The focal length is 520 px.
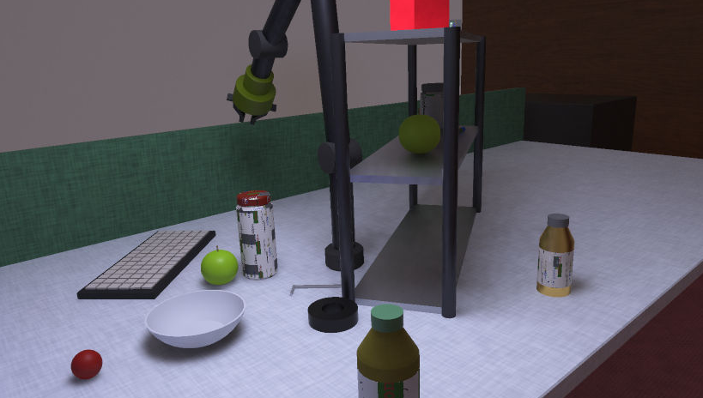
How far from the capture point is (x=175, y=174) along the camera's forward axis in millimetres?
1188

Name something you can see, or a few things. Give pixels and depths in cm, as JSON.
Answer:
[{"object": "hex key", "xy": [313, 286], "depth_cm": 84.5}, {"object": "ball", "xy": [87, 364], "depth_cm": 61.0}, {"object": "jar", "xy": [257, 235], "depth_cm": 85.8}, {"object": "bottle", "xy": [388, 360], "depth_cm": 46.1}]

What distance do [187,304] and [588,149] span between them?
1621 millimetres

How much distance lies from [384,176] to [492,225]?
0.485 meters

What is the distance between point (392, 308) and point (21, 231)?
2.813 ft

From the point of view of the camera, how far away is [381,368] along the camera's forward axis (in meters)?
0.460

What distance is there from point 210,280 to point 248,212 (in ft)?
0.426

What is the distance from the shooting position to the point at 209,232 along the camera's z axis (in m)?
1.098

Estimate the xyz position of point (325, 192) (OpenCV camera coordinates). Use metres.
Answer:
(-0.072, -0.018, 1.442)

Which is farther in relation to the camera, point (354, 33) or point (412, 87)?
point (412, 87)

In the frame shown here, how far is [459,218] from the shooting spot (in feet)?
3.734

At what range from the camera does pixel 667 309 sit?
2.165 meters

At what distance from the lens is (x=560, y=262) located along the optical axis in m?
0.769

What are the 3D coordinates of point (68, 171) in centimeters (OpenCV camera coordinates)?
(-56.9, -5.6, 103.9)

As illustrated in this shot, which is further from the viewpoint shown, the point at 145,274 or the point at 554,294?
the point at 145,274

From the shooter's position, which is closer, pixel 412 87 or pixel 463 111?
pixel 412 87

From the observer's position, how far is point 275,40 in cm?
96.3

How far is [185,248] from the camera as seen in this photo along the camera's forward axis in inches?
39.49
